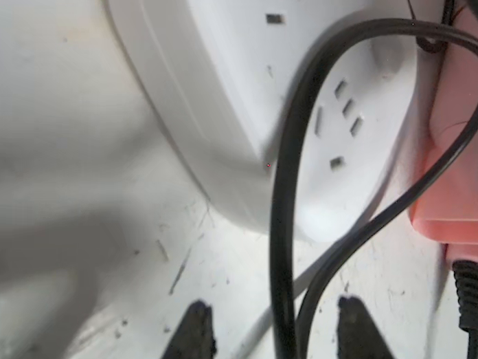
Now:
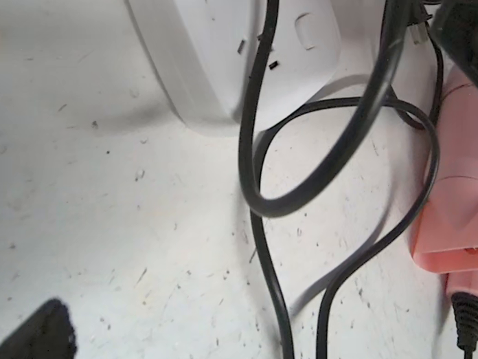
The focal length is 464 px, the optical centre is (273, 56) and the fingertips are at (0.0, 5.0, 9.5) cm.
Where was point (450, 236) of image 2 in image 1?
[468, 205]
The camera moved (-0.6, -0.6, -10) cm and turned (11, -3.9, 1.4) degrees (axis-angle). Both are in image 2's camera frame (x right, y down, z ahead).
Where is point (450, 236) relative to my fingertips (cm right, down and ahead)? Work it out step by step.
Match in image 1: (468, 205)
Lens distortion: small
Without the rotation = (468, 205) rotated by (-11, 3.9, -1.4) degrees = (531, 312)
Disparity in x = 531 - 450 = 81 px
Pixels from centre = 531 - 273 = 258 px
Depth = (focal length · move right - pixels from centre · move ahead) / disparity = (464 · (-0.6) - 258 · (-10)) / 81 = (-278.4 - (-2580)) / 81 = 2301.6 / 81 = 28.4 cm
Right of the camera ≈ 10.9 cm
Down from the camera ≈ 10.3 cm
Offset = (right, down, depth) - fingertips = (10.9, 10.3, 28.4) - (0.0, 5.0, 9.5) = (10.9, 5.3, 18.9) cm
Between the fingers? no
